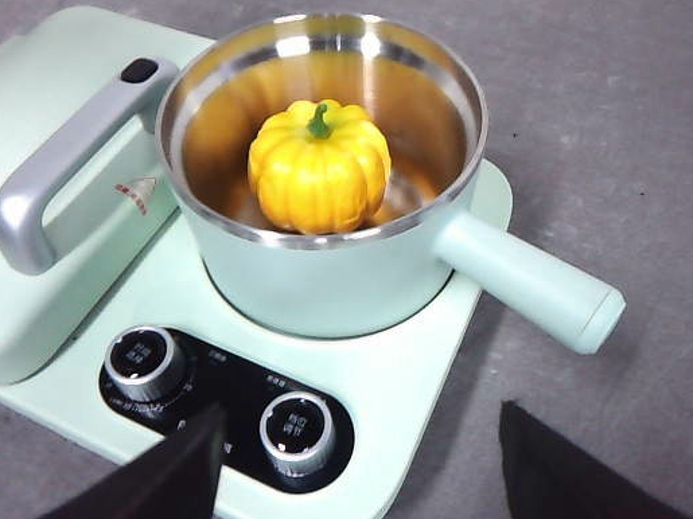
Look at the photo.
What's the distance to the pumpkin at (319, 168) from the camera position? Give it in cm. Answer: Roughly 32.2 centimeters.
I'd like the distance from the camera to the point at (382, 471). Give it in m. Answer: Roughly 0.275 meters.
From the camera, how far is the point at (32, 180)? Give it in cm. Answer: Roughly 29.3 centimeters.
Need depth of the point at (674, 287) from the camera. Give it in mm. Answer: Roughly 392 millimeters.
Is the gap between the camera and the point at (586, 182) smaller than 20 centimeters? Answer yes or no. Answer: No.
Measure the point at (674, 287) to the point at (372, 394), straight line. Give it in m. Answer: Roughly 0.227 meters.
